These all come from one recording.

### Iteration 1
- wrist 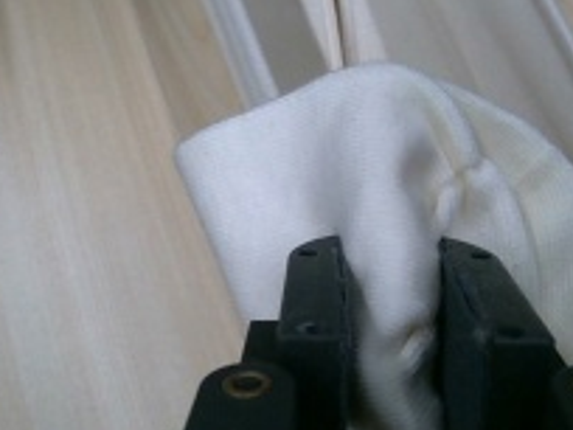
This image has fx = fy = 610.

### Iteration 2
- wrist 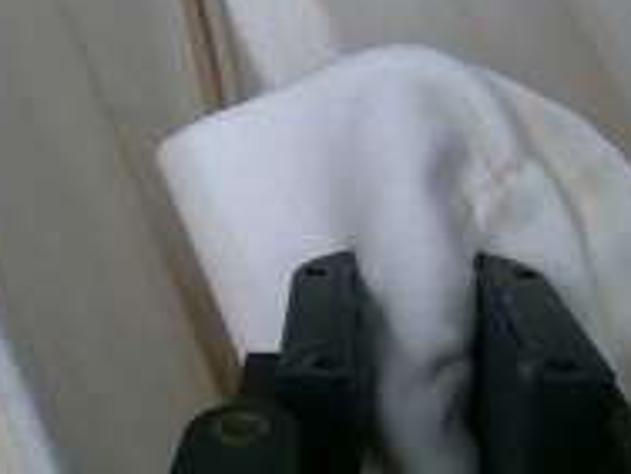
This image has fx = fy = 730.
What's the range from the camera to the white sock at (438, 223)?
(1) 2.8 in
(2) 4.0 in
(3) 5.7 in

(2)

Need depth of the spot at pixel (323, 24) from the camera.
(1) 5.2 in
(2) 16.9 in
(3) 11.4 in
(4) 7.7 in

(4)

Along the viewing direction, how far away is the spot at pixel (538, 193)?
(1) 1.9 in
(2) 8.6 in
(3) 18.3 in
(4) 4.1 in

(4)

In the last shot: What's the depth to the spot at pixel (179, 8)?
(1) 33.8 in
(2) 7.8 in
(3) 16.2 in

(2)

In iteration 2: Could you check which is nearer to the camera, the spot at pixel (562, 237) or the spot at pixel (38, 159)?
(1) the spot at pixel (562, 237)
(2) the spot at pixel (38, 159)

(1)

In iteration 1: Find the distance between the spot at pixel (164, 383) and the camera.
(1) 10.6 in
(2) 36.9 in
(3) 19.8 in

(1)

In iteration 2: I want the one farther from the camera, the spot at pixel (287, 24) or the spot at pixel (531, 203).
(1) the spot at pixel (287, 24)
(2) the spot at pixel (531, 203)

(1)

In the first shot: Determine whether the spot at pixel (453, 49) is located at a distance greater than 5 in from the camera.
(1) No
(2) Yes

(2)

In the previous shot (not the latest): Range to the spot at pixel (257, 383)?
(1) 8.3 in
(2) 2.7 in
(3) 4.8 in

(2)

